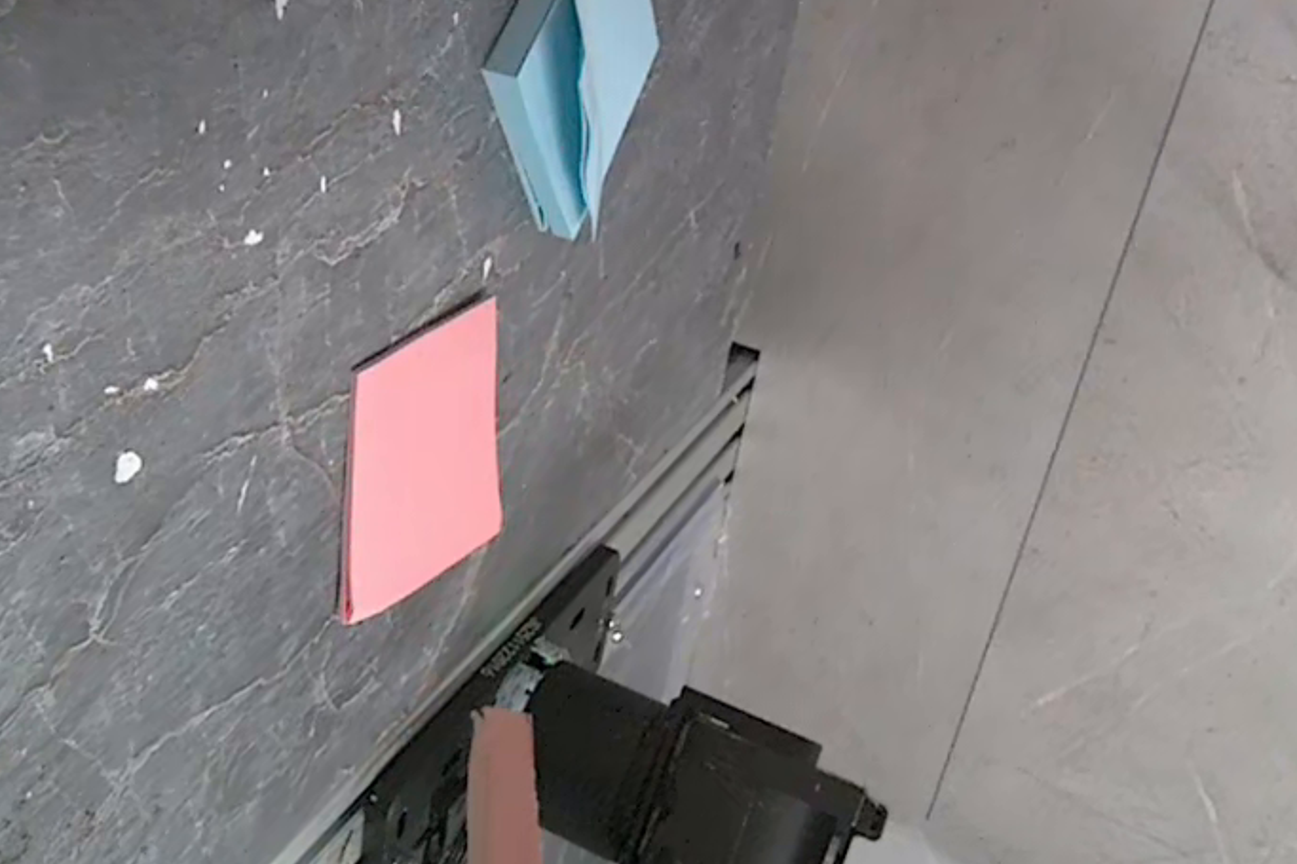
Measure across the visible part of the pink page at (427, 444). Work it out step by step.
Real size: about 7.8 cm
Edge pixels: (419, 588), (435, 324)
Apparent size = sqrt((435 - 419)^2 + (588 - 324)^2) = 264 px
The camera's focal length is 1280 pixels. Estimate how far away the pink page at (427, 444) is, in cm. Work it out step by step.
Depth = focal length * real size / apparent size = 1280 * 7.8 / 264 = 37.8 cm
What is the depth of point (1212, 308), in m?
0.634
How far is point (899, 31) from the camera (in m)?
0.658
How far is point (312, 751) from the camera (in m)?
0.385
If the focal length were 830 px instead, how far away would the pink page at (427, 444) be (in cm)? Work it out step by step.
Depth = focal length * real size / apparent size = 830 * 7.8 / 264 = 24.5 cm
